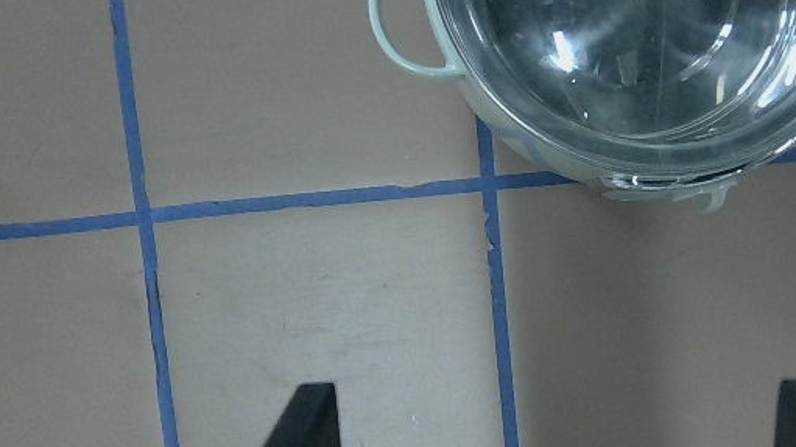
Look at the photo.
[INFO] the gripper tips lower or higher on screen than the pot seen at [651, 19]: lower
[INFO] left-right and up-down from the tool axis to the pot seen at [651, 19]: right 0.073 meters; up 0.104 meters
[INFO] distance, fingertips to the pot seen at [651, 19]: 0.346 meters
